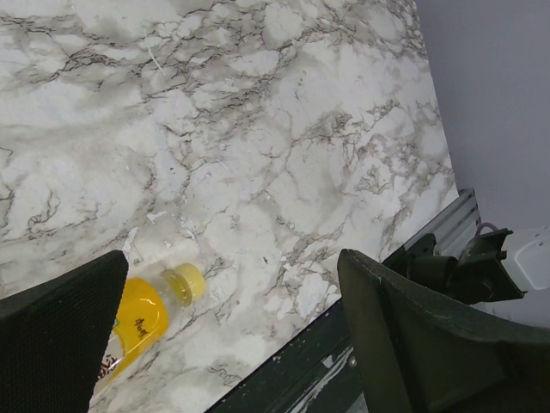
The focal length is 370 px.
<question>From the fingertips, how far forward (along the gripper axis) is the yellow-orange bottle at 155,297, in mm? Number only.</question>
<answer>37</answer>
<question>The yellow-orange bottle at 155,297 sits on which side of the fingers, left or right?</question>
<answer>left</answer>
